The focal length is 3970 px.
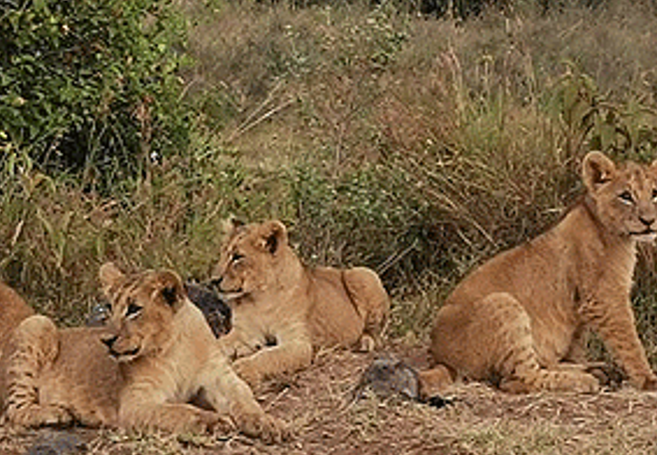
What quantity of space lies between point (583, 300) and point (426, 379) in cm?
139

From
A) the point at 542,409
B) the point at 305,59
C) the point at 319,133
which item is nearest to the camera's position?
the point at 542,409

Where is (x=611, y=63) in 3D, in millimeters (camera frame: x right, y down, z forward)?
(2044, -1181, 28581)

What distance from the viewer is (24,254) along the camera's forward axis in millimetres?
17896

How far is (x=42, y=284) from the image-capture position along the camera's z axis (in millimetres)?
17834

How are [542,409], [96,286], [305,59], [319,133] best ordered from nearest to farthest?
1. [542,409]
2. [96,286]
3. [319,133]
4. [305,59]

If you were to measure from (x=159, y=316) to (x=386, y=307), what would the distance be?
3683 mm

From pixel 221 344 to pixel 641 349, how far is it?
1.67 meters

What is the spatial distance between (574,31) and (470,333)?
16.3m

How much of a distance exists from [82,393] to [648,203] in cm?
308

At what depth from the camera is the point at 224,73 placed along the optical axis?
94.8ft

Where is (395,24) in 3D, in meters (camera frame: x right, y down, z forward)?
(0.49, -1.49, 29.02)

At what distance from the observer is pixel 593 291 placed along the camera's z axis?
15.5m

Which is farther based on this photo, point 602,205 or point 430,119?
point 430,119

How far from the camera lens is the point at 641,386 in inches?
592

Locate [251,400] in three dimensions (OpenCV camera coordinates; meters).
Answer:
(-0.25, 0.58, 13.24)

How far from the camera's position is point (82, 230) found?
18166 mm

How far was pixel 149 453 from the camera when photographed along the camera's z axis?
1226 cm

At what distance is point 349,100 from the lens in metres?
21.3

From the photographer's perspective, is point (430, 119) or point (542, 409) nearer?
point (542, 409)

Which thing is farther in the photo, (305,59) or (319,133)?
(305,59)

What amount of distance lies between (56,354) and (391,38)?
10.1 m

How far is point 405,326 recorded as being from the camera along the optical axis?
17452mm
